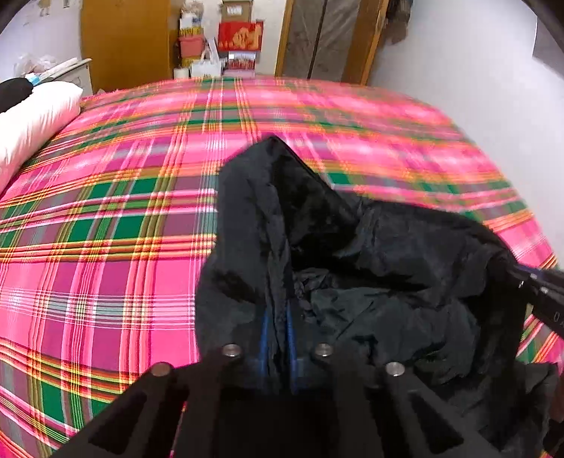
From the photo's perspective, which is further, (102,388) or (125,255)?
(125,255)

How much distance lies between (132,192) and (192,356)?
0.22 m

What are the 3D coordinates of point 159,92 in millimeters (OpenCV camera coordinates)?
(-366, -423, 537)

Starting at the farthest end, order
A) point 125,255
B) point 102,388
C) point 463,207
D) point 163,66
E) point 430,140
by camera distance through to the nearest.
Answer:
point 163,66 > point 430,140 > point 463,207 > point 125,255 > point 102,388

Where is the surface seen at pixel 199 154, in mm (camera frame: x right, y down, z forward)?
(-126, -117, 327)

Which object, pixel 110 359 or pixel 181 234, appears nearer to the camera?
pixel 110 359

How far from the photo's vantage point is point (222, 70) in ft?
5.40

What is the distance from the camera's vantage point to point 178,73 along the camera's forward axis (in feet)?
4.76

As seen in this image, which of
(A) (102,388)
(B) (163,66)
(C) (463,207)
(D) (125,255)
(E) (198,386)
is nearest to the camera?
(E) (198,386)

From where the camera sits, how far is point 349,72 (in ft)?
6.54

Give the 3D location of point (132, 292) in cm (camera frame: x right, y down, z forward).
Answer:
(-13.8, 5.6, 17.5)

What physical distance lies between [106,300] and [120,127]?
16.47 inches

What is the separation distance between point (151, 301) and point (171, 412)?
151 mm

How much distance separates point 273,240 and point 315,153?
287 mm

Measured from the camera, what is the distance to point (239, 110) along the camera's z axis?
452 mm

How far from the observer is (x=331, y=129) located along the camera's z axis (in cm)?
43.6

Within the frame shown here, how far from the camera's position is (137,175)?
281mm

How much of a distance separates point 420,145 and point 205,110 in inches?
19.91

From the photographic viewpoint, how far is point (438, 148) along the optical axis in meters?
0.47

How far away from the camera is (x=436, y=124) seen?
22.27 inches

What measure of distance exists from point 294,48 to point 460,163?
233.7 centimetres

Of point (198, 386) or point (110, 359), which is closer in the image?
point (198, 386)

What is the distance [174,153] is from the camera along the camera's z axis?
0.32m
